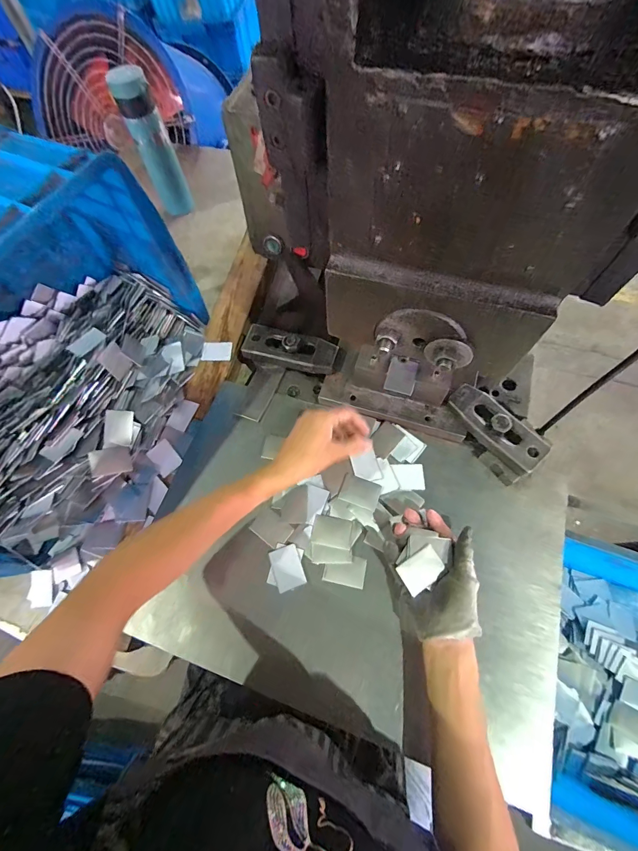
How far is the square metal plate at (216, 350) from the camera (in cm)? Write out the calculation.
Opposite edges: (201, 351), (232, 351)
Real span ~ 4.9 cm
Span in the image = 232 - 201 = 31 px
Focal length ~ 360 px
Depth = focal length * real span / span in the image = 360 * 4.9 / 31 = 56.9 cm
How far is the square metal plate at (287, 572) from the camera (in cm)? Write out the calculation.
Opposite edges: (286, 545), (286, 592)
Real span ~ 5.6 cm
Span in the image = 592 - 545 = 47 px
Depth = focal length * real span / span in the image = 360 * 5.6 / 47 = 42.9 cm
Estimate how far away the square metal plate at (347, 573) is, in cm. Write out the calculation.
Opposite edges: (322, 574), (365, 573)
Real span ~ 5.2 cm
Span in the image = sqrt((365 - 322)**2 + (574 - 573)**2) = 43 px
Depth = focal length * real span / span in the image = 360 * 5.2 / 43 = 43.5 cm
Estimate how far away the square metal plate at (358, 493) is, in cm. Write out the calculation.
Opposite edges: (341, 485), (378, 499)
Real span ~ 5.1 cm
Span in the image = sqrt((378 - 341)**2 + (499 - 485)**2) = 40 px
Depth = focal length * real span / span in the image = 360 * 5.1 / 40 = 45.9 cm
